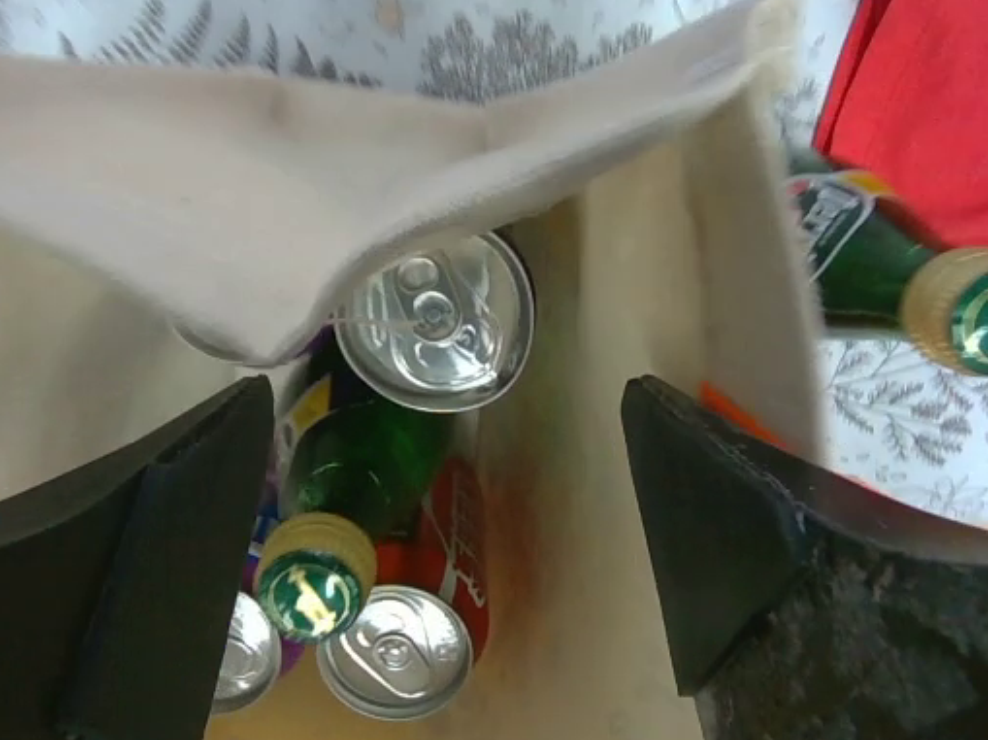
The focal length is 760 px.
Could you say whether the green-capped bottle at pixel (977, 307) or the can at pixel (437, 331) is closer to the end effector tips? -> The can is the closer one.
